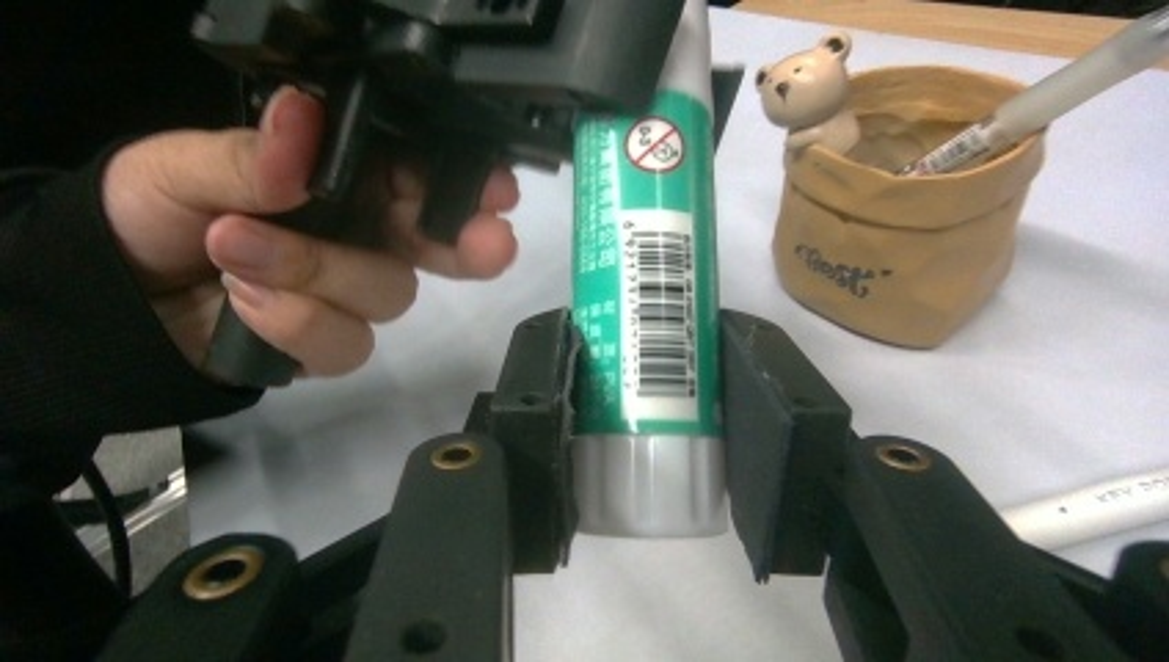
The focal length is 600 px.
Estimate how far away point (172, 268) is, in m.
0.174
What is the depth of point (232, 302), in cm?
15.9
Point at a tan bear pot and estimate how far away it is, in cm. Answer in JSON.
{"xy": [894, 244], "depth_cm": 19.4}
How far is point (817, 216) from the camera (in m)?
0.211
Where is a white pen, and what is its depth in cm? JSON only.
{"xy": [1134, 48], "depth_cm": 13.5}
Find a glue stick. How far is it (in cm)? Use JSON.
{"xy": [646, 434], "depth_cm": 7.8}
